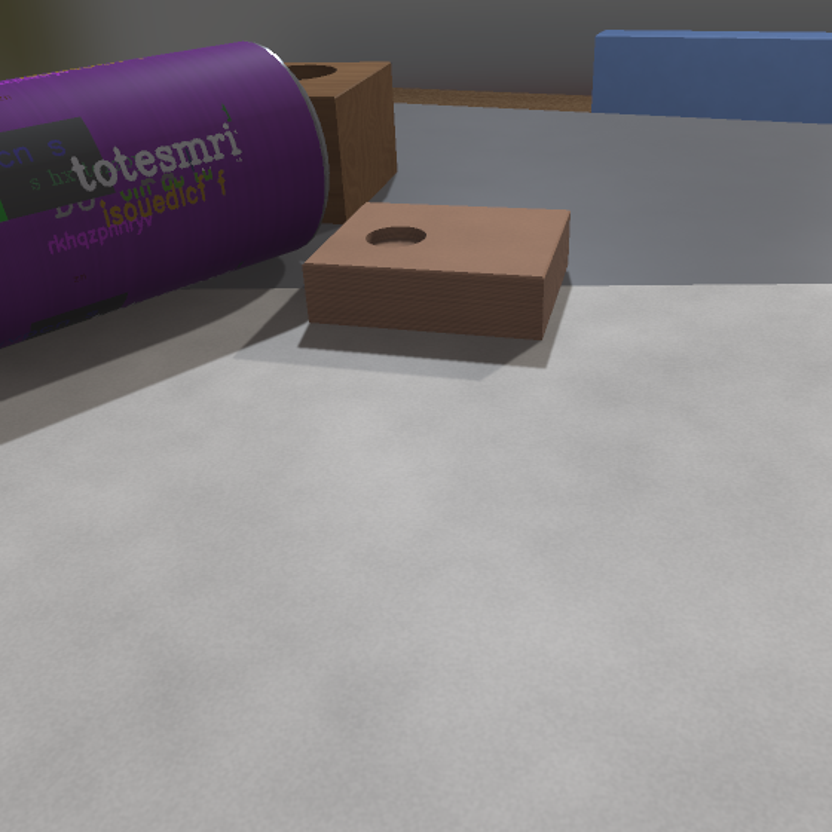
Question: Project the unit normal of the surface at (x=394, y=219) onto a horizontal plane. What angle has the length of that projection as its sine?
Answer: 1 degree

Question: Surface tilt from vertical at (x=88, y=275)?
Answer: 21 degrees

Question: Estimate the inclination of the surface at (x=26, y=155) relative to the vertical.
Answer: 39 degrees

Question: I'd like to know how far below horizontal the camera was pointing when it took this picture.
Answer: 31 degrees

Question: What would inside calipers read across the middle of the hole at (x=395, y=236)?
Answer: 2 cm

